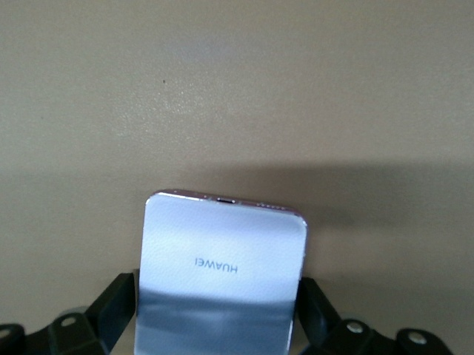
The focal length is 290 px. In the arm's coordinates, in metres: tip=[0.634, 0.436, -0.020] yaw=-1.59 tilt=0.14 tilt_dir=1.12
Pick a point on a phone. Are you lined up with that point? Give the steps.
Phone: pixel (221, 264)
Going straight down, the gripper lands at: (220, 282)
Error right in the picture ~ 0.008 m
Error up in the picture ~ 0.023 m
Picture right, in the arm's axes = (cos(yaw), sin(yaw)) = (cos(-1.59), sin(-1.59)) = (-0.019, -1.000)
Picture up, in the arm's axes = (-sin(yaw), cos(yaw)) = (1.000, -0.019)
Move = error right * picture right + error up * picture up = 0.008 * (-0.019, -1.000) + 0.023 * (1.000, -0.019) = (0.023, -0.008) m
New position = tip + move = (0.634, 0.436) + (0.023, -0.008) = (0.657, 0.428) m
Distance to move = sqrt(0.023**2 + (-0.008)**2) = 0.024 m
Lined up (within 0.02 m)? 0.024 >= 0.02, so no
